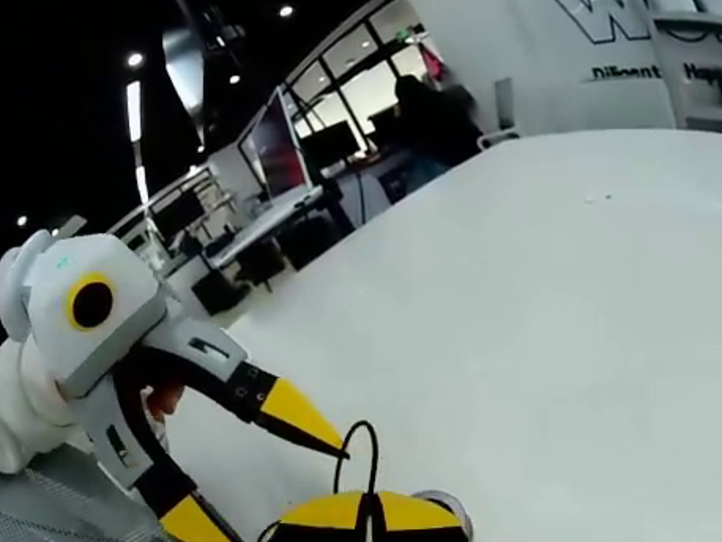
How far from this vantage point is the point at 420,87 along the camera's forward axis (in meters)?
1.948

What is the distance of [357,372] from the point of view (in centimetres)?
27.5

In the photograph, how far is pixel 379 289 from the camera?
398 millimetres

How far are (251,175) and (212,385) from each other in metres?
5.090

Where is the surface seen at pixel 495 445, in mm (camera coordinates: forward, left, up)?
(158, -76, -96)

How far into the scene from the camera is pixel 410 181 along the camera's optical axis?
2020 mm

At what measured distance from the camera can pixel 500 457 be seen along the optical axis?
0.149 metres

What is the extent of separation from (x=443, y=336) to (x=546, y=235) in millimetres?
180

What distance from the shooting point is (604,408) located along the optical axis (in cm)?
13.9

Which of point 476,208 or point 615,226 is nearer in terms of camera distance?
point 615,226

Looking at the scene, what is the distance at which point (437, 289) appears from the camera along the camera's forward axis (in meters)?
0.336

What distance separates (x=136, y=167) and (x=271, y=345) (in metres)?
4.530

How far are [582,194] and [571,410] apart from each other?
0.352 metres

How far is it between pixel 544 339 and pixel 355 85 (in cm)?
375.4

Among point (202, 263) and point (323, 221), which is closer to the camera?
point (323, 221)

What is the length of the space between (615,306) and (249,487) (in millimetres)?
314

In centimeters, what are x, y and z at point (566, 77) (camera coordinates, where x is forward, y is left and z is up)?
(132.4, -106.4, 109.9)

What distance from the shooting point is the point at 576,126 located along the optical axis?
1421 millimetres

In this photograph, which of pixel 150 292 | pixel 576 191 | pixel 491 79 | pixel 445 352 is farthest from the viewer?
pixel 491 79

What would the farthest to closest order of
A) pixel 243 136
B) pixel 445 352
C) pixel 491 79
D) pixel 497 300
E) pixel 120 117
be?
pixel 243 136 → pixel 120 117 → pixel 491 79 → pixel 497 300 → pixel 445 352

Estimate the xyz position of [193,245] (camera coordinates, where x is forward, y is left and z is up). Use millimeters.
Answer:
(3273, 1796, 335)

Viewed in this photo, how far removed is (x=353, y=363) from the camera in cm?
29.0

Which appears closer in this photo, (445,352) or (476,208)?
(445,352)
